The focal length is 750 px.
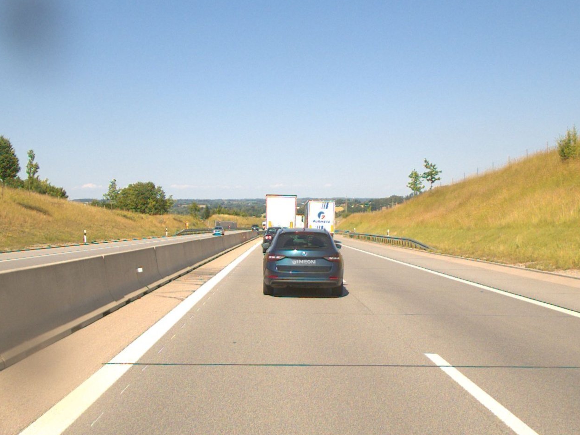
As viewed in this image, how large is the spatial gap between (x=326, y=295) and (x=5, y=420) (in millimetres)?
11035

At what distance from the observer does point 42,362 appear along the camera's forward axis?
8595 millimetres

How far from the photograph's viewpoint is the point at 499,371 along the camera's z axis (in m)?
7.88

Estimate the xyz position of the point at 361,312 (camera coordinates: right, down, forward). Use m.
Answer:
(1.28, 1.62, 13.36)

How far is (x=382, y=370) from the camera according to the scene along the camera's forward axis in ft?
26.0

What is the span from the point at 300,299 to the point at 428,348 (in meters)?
5.50

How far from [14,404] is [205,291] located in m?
10.9

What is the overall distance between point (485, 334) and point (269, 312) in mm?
4037

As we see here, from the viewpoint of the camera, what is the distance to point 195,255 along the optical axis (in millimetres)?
29226

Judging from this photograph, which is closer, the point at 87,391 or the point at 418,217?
the point at 87,391

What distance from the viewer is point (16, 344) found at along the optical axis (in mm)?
8825

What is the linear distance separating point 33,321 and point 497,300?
988cm

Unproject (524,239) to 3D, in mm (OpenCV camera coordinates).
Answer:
(11543, 1018, 36516)

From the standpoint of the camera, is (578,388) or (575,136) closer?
(578,388)

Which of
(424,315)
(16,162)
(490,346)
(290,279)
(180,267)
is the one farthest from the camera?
(16,162)

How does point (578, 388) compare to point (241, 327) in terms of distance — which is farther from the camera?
point (241, 327)

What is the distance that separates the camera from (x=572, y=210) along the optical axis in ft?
118

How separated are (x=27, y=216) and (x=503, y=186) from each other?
41.1 m

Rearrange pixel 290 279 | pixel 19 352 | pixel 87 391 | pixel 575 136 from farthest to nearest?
pixel 575 136
pixel 290 279
pixel 19 352
pixel 87 391

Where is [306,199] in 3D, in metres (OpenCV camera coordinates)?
(1.61, -1.64, 71.15)

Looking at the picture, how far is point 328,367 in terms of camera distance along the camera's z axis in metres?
8.01

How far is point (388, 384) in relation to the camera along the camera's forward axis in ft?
23.7

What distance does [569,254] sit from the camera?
93.5 feet
